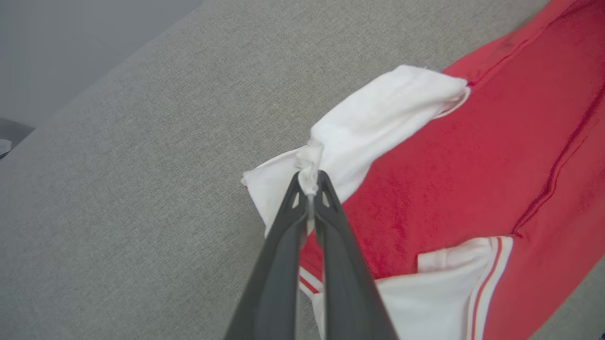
The distance between the lens and point x=405, y=159 is 17.4 centimetres.
Relative to the camera, point x=359, y=198 sits at a depth of 16.9 centimetres.
The camera sees point x=48, y=260 at a depth of 17.6 centimetres.
The Euclidean distance from point x=48, y=260 to point x=405, y=159 measures 29.7 centimetres.
Looking through the camera, point x=130, y=251 is about 17.2 centimetres away.
Ranking point x=219, y=45 and point x=521, y=262 by depth, the farther comes out as point x=219, y=45.
Point x=164, y=242 has a depth from the camera of 17.2 centimetres.
From point x=164, y=242 to point x=359, y=198 it is 15.0 centimetres.
